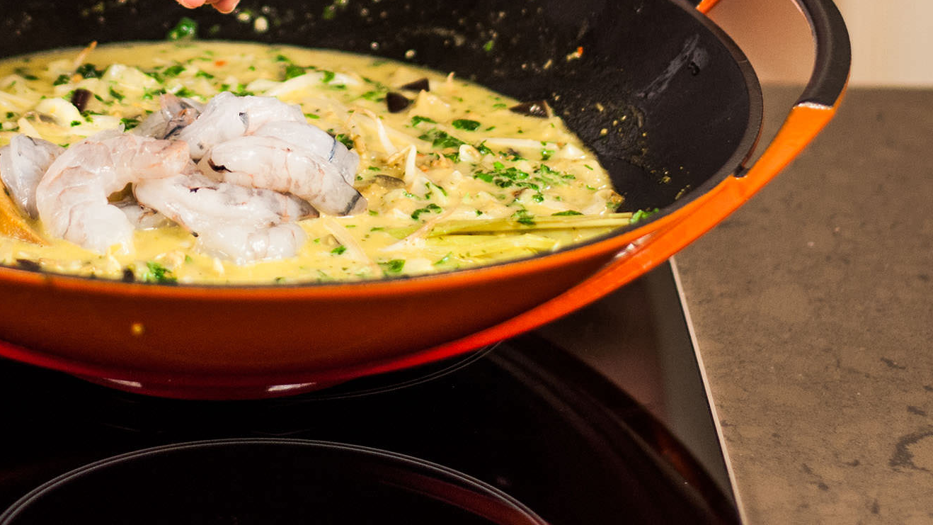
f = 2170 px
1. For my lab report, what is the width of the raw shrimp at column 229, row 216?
2.4 cm
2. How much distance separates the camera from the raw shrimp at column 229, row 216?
70.6 cm
